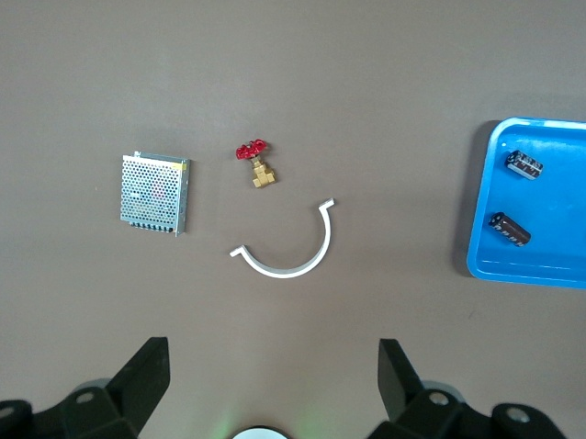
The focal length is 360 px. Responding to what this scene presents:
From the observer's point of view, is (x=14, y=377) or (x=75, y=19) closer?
(x=75, y=19)

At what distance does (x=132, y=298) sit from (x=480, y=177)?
65.8 cm

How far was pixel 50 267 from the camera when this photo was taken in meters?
0.667

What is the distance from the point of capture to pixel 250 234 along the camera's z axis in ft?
2.069

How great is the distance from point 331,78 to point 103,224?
474 mm

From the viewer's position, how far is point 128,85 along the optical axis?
0.594 m

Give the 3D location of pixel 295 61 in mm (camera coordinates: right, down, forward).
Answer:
(4, -253, 569)

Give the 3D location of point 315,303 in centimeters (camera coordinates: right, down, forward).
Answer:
(4.1, 15.4, 64.8)

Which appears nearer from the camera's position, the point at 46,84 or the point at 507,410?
the point at 507,410

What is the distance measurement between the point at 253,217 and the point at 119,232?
0.816 feet

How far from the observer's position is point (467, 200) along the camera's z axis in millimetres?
596

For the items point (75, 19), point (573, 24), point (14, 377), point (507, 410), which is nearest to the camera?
point (507, 410)

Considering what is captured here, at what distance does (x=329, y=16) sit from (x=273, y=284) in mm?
454

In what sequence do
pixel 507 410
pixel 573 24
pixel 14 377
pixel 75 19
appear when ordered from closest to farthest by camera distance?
1. pixel 507 410
2. pixel 573 24
3. pixel 75 19
4. pixel 14 377

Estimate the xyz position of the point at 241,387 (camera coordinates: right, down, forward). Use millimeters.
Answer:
(-102, 329, 693)

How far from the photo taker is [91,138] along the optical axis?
2.016ft

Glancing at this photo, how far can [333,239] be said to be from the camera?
622 millimetres

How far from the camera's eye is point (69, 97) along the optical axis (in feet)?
1.980

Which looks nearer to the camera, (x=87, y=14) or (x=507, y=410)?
(x=507, y=410)

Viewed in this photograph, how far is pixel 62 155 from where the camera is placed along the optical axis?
624mm

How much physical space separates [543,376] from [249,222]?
0.614 meters

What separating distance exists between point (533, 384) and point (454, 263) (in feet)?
0.949

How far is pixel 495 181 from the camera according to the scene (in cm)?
58.4
